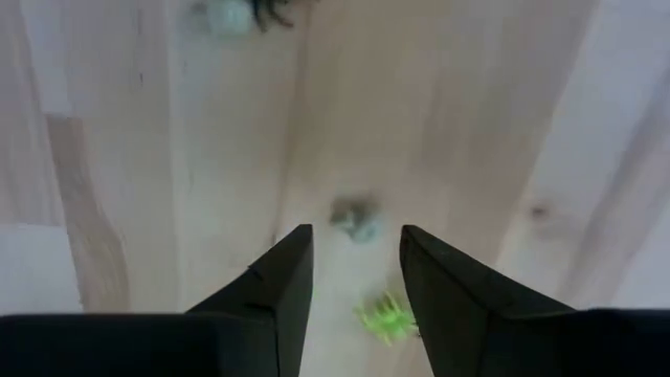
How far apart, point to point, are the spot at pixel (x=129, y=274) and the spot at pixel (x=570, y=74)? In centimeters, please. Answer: Somewhere around 18.6 cm.
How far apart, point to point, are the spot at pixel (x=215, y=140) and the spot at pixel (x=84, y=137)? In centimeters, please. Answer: Somewhere around 4.7 cm.
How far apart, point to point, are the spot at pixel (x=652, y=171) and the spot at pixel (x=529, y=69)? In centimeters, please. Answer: Somewhere around 6.6 cm.
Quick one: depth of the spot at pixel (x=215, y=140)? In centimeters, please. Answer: The spot at pixel (x=215, y=140) sits about 12.2 cm away.
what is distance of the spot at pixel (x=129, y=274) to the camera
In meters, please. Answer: 0.145 m, roughly.
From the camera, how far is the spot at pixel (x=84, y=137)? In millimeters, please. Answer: 121 mm.
